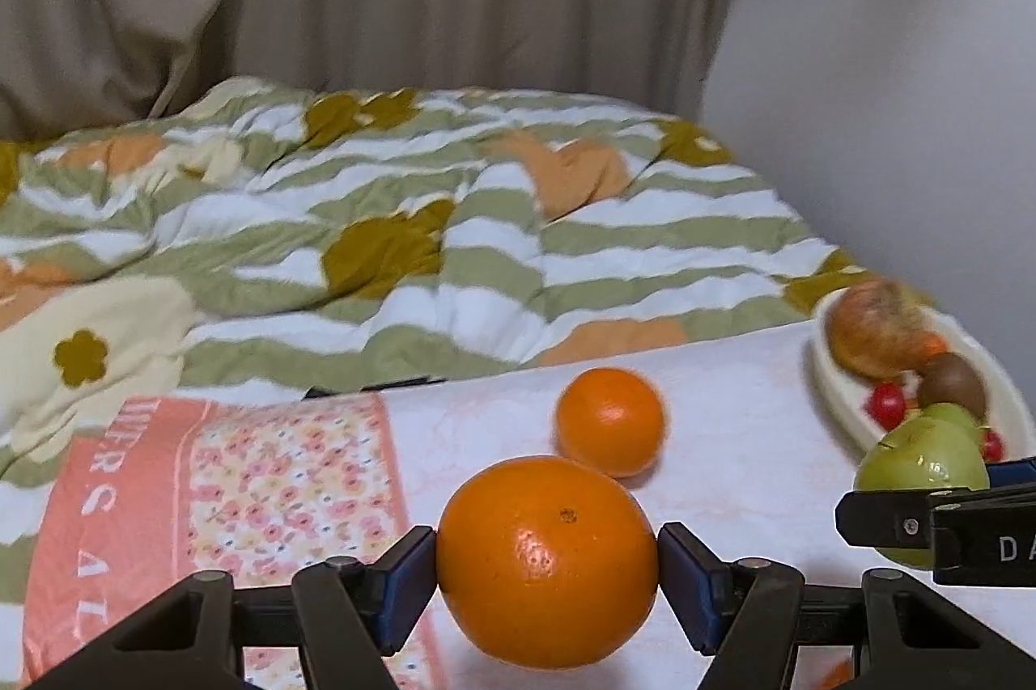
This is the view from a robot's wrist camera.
Q: If x were measured rightward from the left edge, which of the green apple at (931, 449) and the image centre would have the higher x, the centre or the object?
A: the object
Q: To crop the green apple out of this picture while leaving the small orange at (544, 554) in, which edge, right or left, should the crop come from?
A: right
Q: Reading the picture upward from its lower edge, which comes last, the green apple or the small orange at (544, 554)?
A: the green apple
